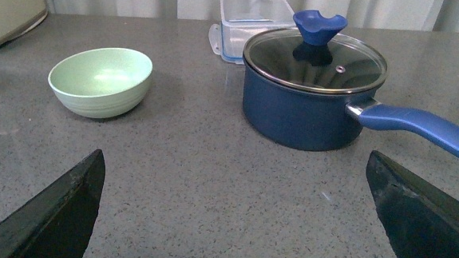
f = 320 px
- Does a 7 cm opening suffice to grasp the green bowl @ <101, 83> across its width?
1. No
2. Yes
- 1
